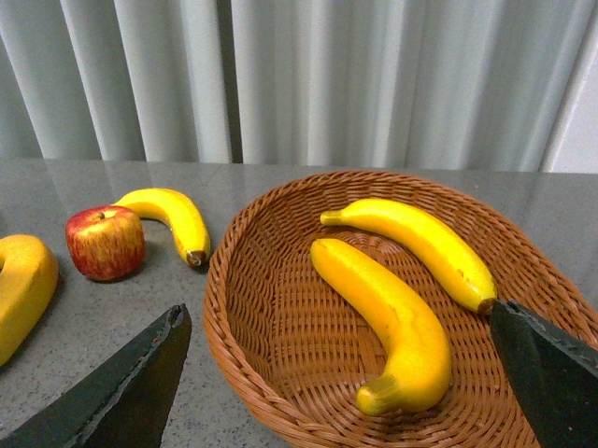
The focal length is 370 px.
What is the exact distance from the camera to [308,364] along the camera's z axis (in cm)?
25.7

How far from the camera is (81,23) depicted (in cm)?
55.6

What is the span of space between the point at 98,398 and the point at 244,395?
0.401ft

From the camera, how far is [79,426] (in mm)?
62

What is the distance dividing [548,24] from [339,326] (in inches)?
21.39

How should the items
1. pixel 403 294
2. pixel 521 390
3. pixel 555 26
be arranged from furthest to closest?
pixel 555 26 > pixel 403 294 > pixel 521 390

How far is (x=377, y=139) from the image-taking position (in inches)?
24.74

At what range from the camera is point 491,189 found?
561 millimetres

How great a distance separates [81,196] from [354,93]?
1.452ft

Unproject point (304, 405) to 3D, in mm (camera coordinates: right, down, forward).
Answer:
(3, 109, 229)

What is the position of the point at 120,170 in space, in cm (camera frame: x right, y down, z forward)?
(-29.7, -9.6, 61.3)

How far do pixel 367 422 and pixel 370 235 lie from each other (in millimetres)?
209

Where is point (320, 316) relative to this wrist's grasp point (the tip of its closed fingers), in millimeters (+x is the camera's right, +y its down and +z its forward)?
(9, 48, 197)

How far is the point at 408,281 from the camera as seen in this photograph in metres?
0.337

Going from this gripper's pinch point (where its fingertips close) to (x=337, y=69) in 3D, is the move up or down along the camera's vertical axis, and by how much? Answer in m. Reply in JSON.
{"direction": "up", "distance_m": 0.267}

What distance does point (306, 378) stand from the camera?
24.7 centimetres

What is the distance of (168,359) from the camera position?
0.088 metres

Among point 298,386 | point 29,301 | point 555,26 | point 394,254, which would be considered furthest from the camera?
point 555,26

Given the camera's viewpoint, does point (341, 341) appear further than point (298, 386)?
Yes

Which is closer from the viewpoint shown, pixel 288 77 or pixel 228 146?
pixel 288 77

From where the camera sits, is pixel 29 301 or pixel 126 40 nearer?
pixel 29 301

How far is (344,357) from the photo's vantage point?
0.864 ft

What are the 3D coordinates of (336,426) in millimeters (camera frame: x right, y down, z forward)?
(22, 117, 218)

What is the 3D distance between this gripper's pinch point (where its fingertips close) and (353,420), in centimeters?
15.5

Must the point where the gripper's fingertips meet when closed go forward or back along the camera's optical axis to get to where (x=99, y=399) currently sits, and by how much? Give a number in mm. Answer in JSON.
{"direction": "back", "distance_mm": 33}

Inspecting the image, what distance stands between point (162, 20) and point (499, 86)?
53.5cm

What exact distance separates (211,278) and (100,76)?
519 millimetres
